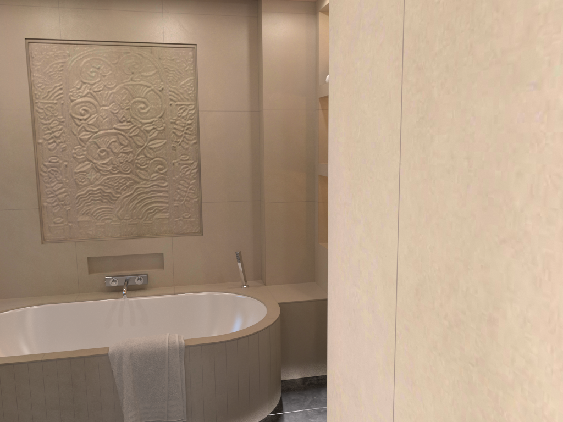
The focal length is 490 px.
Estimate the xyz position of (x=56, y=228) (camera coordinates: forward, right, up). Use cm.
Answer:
(329, -152, -12)

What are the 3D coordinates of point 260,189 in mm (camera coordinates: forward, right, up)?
(3531, -149, 153)

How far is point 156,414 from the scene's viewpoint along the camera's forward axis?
2.47 meters

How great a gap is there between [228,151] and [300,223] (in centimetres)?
72

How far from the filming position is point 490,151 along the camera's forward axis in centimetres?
32

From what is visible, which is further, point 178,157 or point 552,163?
point 178,157

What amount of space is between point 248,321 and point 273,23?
1997mm

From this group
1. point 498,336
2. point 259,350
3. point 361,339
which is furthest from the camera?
point 259,350

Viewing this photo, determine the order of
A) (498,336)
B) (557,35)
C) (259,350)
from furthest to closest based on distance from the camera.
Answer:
(259,350), (498,336), (557,35)

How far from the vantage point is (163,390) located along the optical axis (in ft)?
8.04

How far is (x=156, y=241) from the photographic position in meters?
3.43

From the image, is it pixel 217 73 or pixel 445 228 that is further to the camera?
pixel 217 73

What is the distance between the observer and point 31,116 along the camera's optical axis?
3.14 metres

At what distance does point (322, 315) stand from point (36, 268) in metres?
1.94

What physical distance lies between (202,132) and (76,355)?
5.50 ft

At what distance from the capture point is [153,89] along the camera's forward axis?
3.31 m

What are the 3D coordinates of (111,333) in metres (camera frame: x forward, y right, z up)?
(3.21, -1.12, -0.81)

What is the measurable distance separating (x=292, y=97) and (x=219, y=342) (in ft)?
5.66

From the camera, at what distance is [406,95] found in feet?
1.39

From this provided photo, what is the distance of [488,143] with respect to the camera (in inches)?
12.5

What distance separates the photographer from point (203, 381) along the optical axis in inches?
100

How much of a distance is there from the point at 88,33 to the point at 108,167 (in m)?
0.87

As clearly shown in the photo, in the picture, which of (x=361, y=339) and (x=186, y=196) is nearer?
(x=361, y=339)
